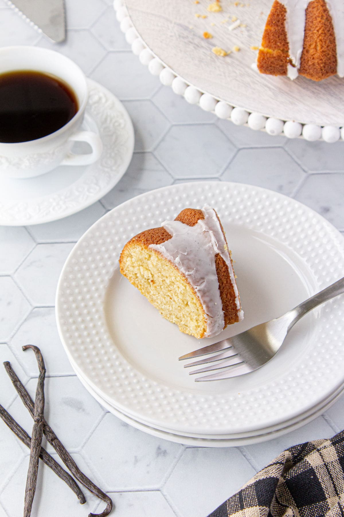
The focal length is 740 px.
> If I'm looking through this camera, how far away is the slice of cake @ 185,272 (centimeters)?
It's about 48.9 centimeters away.
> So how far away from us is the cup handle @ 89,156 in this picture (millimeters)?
Its depth is about 589 millimeters.
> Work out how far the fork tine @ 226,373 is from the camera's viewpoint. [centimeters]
Roughly 49.0 centimeters from the viewpoint.
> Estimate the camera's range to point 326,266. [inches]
Depth: 21.1 inches.
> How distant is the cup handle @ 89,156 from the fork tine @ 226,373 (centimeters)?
They're about 21.3 centimeters apart.
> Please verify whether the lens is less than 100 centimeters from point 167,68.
yes
